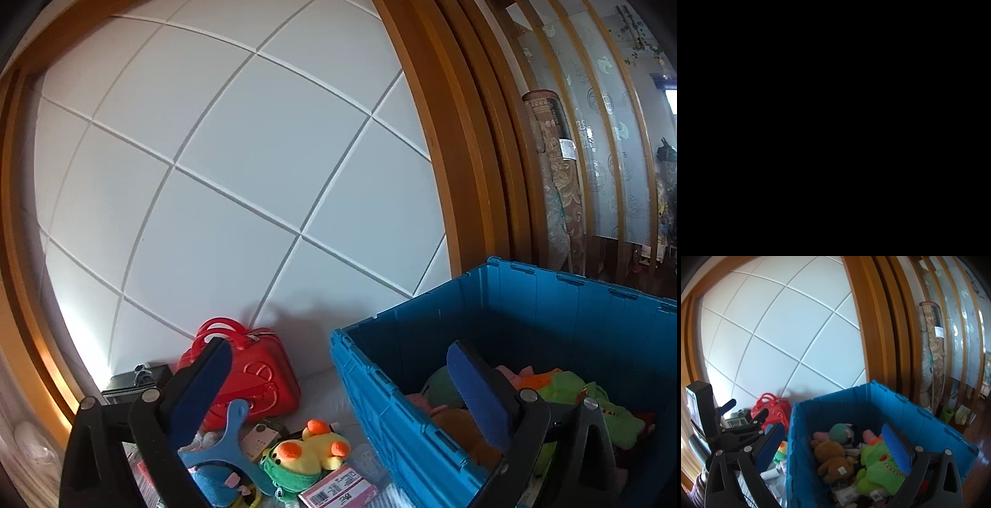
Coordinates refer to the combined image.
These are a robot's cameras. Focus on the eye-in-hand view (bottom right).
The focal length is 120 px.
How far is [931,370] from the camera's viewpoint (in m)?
0.77

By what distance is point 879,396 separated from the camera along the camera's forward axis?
522 millimetres

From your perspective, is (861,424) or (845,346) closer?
(861,424)

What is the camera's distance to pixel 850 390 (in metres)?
0.57

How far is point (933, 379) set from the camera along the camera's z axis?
0.78 metres

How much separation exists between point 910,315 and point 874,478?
3.200 ft

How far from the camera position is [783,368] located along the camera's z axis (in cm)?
78.3

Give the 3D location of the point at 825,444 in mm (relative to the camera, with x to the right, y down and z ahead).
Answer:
(-32, 214, 417)

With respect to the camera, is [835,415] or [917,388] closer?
[835,415]

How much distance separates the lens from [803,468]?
0.26 metres

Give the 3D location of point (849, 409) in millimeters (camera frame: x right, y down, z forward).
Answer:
(81, 107, 593)

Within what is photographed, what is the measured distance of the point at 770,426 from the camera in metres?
0.69

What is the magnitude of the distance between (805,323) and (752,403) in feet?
2.48

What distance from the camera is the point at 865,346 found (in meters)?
0.71

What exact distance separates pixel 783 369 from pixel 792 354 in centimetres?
12.5

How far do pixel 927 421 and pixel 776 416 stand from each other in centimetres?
78.9
